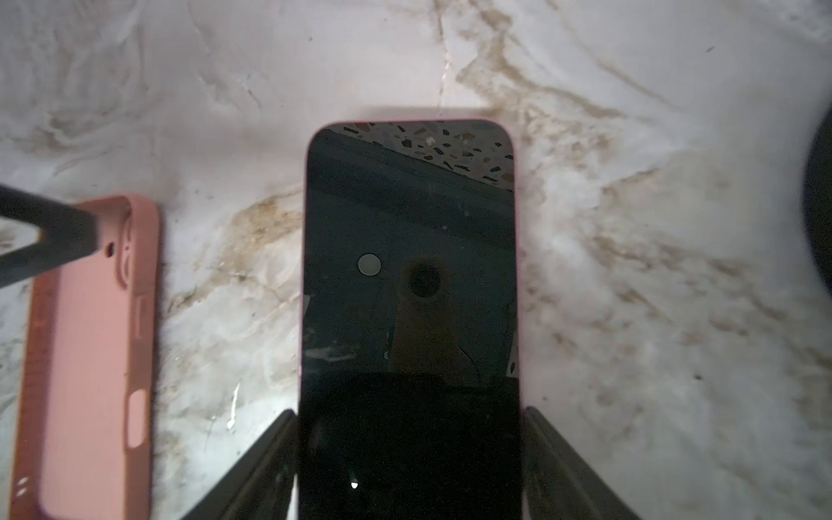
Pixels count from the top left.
Question: how far do the fingers have to go forward to get to the salmon-pink soft case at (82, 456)
Answer: 26mm

Question: Along the hand's own axes, what displacement gets it to the phone at (411, 448)?
Answer: 1mm to the right; 1mm down; 7mm back

Question: lateral delta fingertips to the salmon-pink soft case
Answer: 159mm to the left

Question: In the picture from the camera on the wrist, what's the up/down difference between the salmon-pink soft case and the gripper's direction line?
Answer: 57mm down

